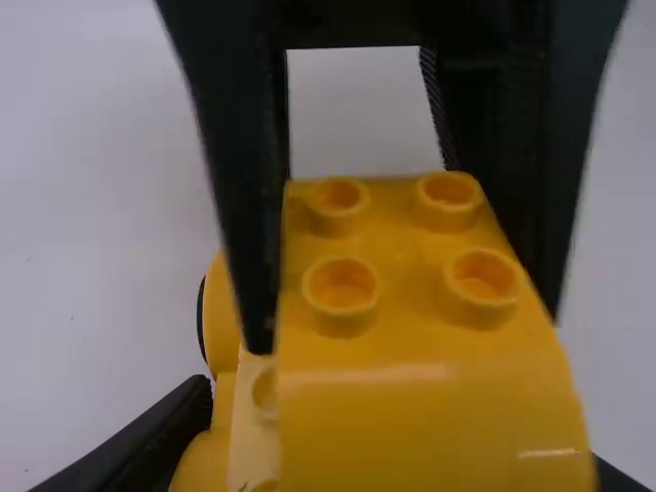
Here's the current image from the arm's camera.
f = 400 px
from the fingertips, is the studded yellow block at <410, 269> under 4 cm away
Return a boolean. false
